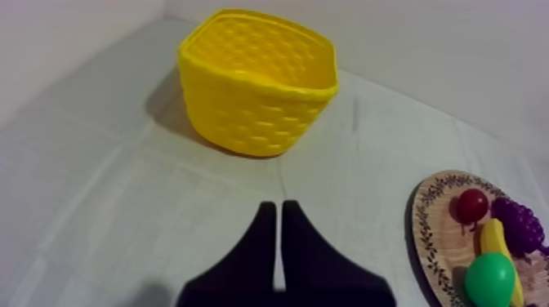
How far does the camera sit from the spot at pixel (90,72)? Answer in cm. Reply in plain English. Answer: The distance from the camera to the spot at pixel (90,72) is 45.4 cm.
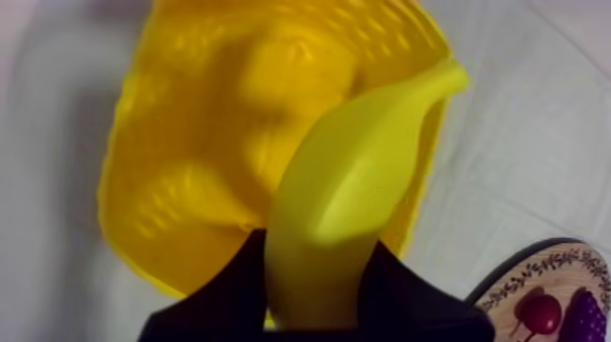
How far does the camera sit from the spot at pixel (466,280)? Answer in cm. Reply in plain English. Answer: The distance from the camera to the spot at pixel (466,280) is 33.5 cm.
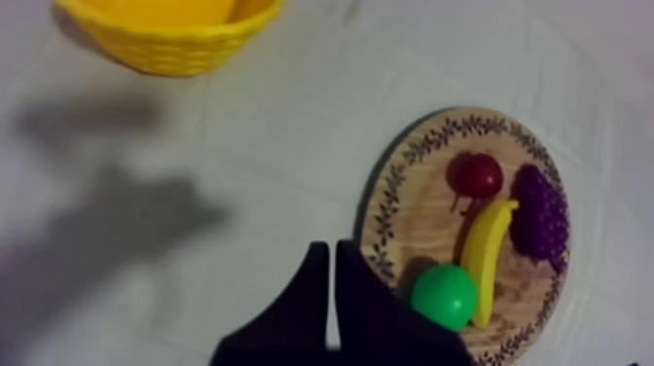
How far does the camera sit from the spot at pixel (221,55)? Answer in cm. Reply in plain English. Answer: The distance from the camera to the spot at pixel (221,55) is 28.0 cm.
